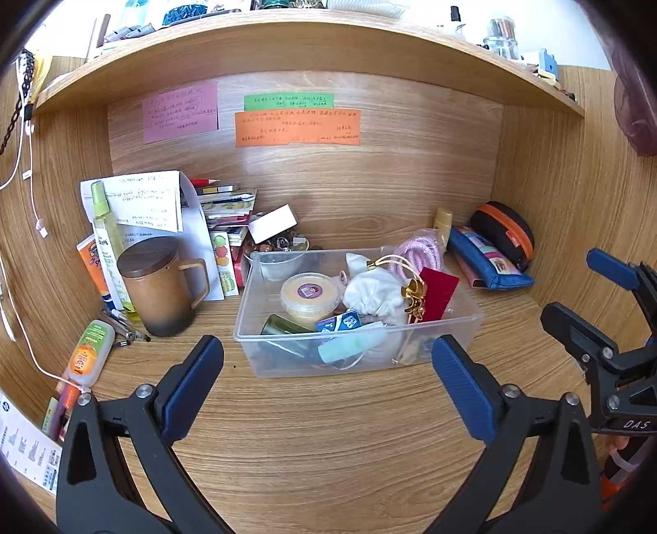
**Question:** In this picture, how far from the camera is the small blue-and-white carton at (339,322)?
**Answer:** 10.4 in.

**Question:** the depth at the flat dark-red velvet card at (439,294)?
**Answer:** 11.0 in.

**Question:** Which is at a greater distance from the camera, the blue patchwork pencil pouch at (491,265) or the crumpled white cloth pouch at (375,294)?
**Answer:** The blue patchwork pencil pouch.

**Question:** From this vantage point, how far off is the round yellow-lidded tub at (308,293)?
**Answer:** 11.3 in.

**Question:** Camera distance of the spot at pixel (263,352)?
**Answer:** 9.0 in.

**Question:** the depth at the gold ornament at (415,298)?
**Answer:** 10.0 in.

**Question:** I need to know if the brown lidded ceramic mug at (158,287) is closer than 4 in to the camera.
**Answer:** No.

